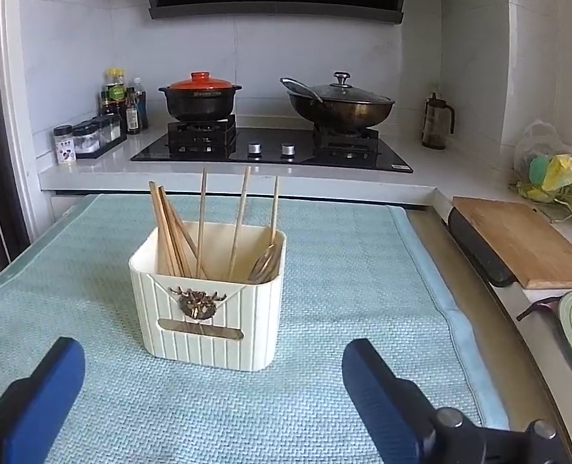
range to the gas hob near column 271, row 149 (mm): 1034
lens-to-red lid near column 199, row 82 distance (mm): 1000
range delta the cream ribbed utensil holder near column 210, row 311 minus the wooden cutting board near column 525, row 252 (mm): -166
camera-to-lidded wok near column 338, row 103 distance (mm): 928
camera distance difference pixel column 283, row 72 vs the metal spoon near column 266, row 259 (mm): 841
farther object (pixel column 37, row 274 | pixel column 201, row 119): pixel column 201, row 119
